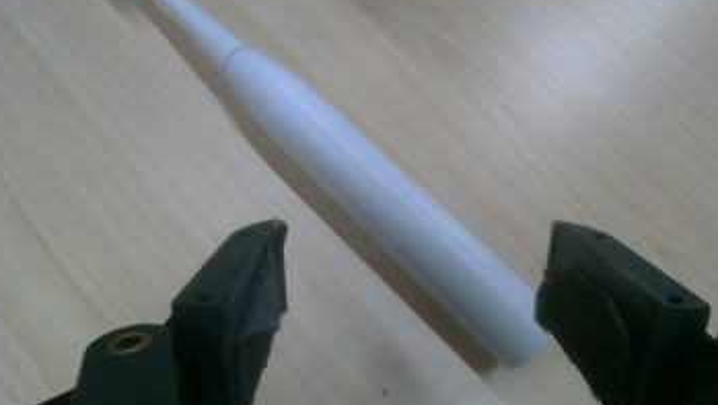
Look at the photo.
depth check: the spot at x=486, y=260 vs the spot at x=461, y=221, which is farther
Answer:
That's the spot at x=461, y=221.
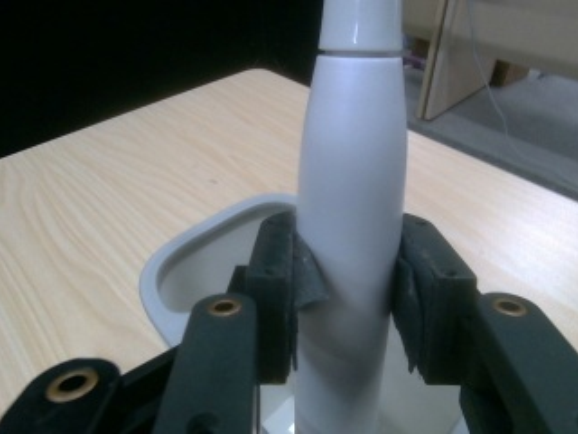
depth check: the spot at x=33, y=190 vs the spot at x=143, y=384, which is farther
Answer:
That's the spot at x=33, y=190.
